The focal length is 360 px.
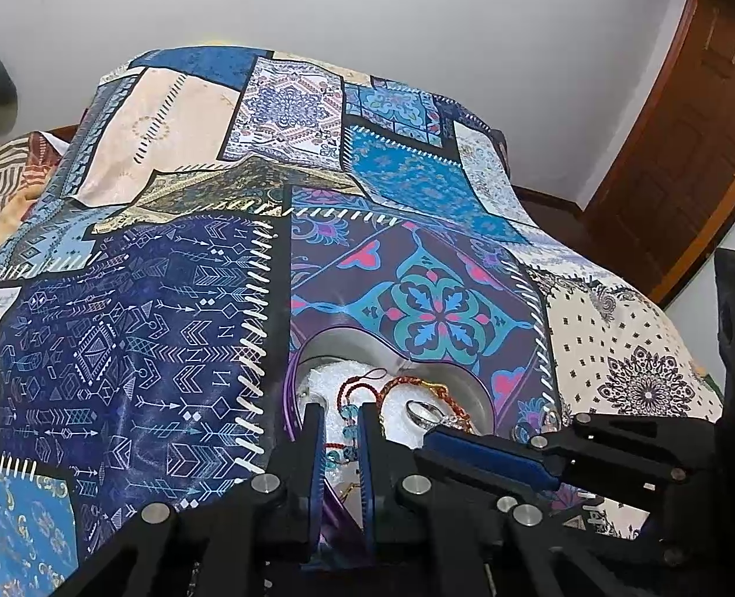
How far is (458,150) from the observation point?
629mm

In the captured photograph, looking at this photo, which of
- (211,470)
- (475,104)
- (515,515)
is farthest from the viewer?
(475,104)

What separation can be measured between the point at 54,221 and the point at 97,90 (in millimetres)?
322

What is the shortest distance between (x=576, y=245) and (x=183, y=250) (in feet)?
6.716

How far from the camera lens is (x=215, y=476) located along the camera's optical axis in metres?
0.130

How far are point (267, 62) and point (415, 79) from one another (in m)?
0.914

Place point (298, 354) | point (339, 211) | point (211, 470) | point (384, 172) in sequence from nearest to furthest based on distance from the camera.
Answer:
point (211, 470) → point (298, 354) → point (339, 211) → point (384, 172)

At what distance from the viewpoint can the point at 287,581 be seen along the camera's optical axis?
0.352 feet

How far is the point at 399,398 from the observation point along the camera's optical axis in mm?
162

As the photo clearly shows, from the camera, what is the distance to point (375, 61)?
3.825 ft

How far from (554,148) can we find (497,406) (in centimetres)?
192.0

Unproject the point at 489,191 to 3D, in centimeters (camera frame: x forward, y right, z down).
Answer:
(59.4, 21.6, -19.0)

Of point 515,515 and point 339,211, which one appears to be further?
point 339,211

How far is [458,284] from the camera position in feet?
0.803

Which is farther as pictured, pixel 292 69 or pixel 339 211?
pixel 292 69

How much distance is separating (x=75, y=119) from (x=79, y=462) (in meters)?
1.498

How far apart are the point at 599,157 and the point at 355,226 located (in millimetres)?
2196

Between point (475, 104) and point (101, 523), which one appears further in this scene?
point (475, 104)

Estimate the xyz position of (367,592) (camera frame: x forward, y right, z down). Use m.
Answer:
(0.112, 0.002, 0.121)

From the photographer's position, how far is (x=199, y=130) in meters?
0.420

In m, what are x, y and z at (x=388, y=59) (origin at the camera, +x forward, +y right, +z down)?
(1.170, 0.097, -0.930)

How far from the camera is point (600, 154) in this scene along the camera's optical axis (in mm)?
1705

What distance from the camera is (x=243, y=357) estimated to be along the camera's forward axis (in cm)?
16.7
